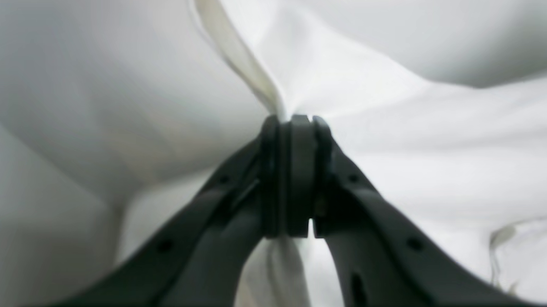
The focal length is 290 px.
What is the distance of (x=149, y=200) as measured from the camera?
72.7 centimetres

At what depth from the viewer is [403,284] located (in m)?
0.054

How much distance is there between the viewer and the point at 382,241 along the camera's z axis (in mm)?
63

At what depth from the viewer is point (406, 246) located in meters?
0.061

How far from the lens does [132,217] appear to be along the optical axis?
0.709 m

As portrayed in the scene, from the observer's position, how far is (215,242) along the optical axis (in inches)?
2.89

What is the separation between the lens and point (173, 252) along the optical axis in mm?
62

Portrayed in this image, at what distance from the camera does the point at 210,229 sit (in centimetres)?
7.0

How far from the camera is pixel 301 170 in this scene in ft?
0.306
